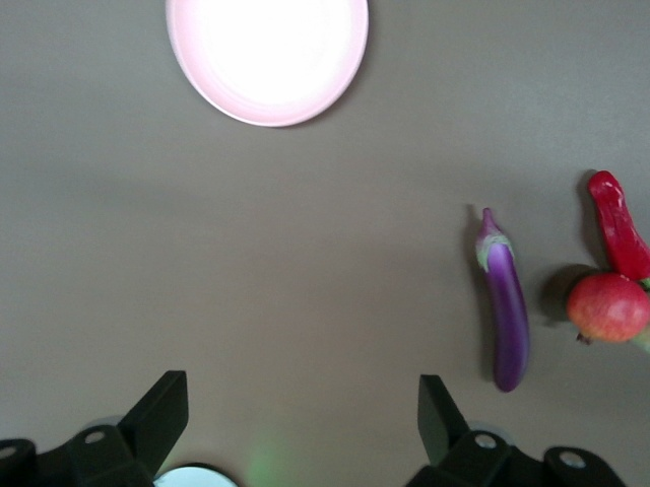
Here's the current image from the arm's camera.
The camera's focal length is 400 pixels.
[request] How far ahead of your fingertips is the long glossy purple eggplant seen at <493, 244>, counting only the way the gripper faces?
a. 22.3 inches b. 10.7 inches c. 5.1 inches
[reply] b. 10.7 inches
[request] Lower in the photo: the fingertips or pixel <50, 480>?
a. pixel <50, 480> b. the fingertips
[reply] a. pixel <50, 480>
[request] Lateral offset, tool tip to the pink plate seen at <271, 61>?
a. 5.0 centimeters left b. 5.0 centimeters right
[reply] a. 5.0 centimeters left
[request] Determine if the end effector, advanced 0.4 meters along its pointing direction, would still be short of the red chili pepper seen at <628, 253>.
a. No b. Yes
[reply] a. No
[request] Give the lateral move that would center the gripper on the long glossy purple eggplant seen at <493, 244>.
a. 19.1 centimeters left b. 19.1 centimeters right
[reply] b. 19.1 centimeters right
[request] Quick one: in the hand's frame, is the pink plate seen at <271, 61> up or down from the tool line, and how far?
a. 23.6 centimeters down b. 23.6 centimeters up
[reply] b. 23.6 centimeters up
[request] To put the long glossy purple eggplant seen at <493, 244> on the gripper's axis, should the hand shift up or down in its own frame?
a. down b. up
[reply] b. up
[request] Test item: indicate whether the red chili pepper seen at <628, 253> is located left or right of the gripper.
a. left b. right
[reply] b. right
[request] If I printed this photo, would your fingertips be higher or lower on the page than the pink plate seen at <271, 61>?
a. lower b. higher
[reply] a. lower
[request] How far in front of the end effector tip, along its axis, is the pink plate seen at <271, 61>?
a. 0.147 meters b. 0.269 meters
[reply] b. 0.269 meters
